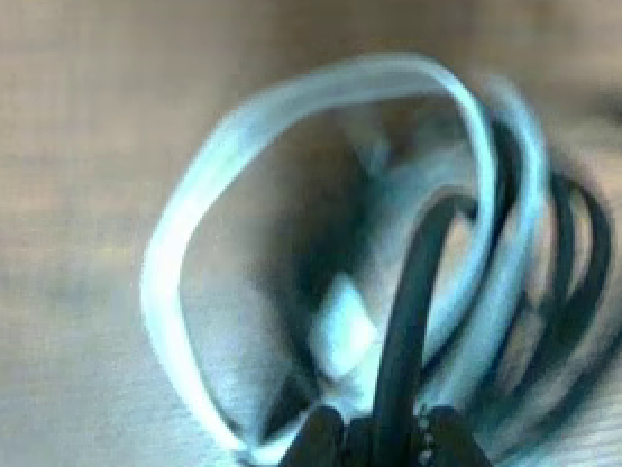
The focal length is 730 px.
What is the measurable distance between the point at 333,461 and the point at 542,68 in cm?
16.1

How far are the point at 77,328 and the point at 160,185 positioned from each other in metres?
0.048

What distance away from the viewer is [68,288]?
0.715 feet

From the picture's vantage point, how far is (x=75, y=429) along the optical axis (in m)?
0.222

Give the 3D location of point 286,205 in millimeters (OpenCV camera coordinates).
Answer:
(-7, -8, 212)

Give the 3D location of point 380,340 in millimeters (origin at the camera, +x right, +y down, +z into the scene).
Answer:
(21, 31, 213)

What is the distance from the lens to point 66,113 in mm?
213

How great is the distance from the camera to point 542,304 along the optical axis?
0.696ft

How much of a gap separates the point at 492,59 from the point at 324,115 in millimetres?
52

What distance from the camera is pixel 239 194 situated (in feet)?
0.699

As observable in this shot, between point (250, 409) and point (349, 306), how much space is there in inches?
1.64

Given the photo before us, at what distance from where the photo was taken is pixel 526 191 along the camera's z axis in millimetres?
208

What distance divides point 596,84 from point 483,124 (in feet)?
0.121

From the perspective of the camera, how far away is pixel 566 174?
0.690 ft

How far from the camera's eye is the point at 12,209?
8.52 inches

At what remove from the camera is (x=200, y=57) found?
21.1 centimetres

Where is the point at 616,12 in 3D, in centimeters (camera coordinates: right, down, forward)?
(9.1, -6.6, 20.6)

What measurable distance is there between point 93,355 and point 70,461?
32 millimetres
